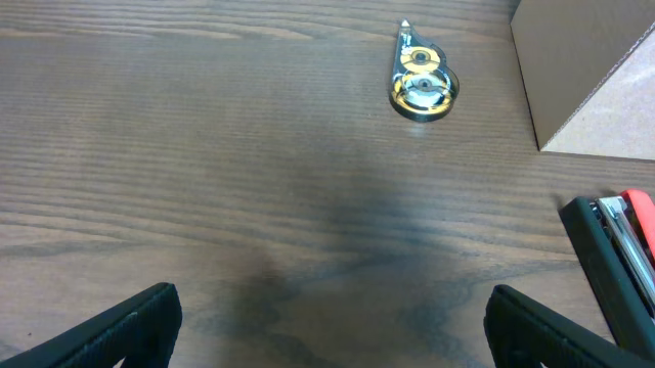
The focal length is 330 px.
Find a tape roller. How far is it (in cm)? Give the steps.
Pixel: (424, 90)
Edges: (393, 67), (456, 77)
Apparent size = √((456 − 393)² + (77 − 67)²) = 64 px
Real size ≈ 4.6 cm
Depth = focal length × real size ÷ apparent size = 330 × 4.6 ÷ 64 = 23.7 cm
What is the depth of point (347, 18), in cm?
28.7
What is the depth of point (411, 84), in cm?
23.0
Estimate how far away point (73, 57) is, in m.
0.27
